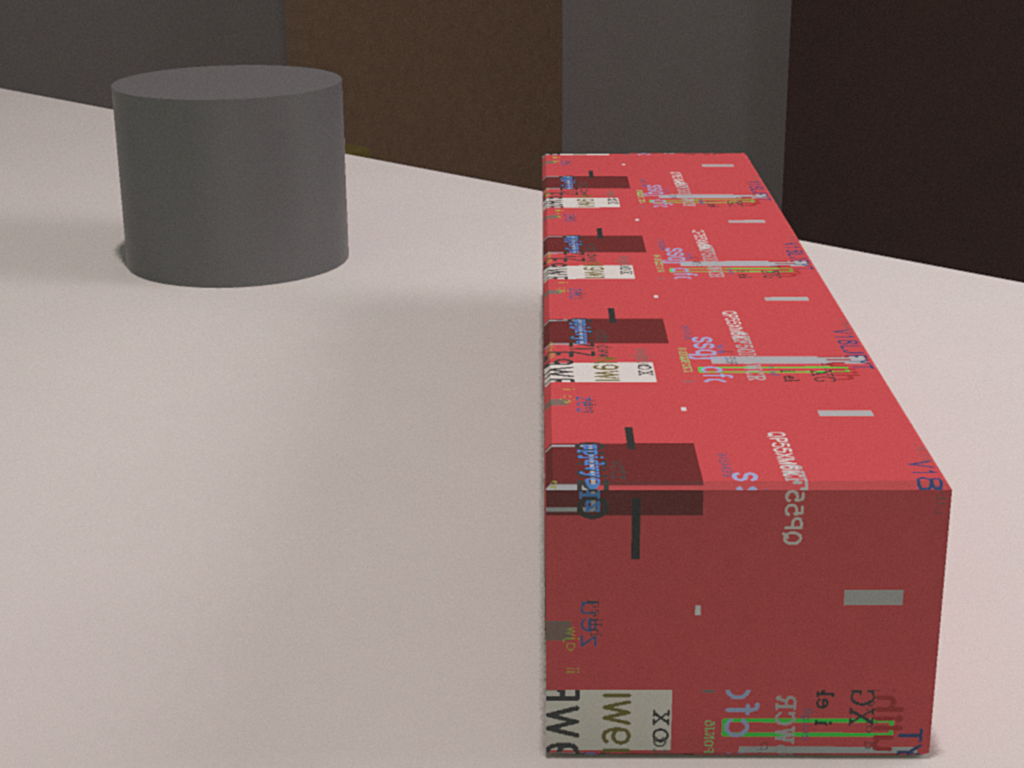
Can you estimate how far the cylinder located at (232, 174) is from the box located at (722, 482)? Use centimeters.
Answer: 23.1 centimetres.
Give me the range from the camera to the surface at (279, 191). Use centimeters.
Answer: 39.6 centimetres.
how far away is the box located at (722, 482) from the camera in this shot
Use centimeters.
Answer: 18.7 centimetres.
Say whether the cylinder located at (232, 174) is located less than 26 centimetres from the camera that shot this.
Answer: No.
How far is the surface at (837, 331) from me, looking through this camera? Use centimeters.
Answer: 24.1 centimetres.
